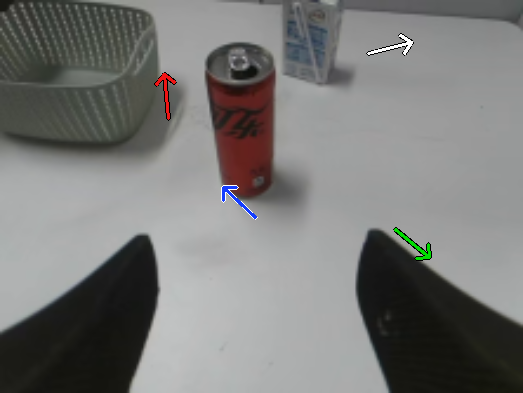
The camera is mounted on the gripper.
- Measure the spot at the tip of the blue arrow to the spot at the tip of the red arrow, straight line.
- about 0.235 meters
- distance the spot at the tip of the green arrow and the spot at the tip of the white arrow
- about 0.363 meters
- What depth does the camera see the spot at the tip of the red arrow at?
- about 0.575 meters
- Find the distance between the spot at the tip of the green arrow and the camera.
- about 0.368 meters
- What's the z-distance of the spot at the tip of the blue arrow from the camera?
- about 0.433 meters
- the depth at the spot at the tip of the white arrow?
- about 0.597 meters
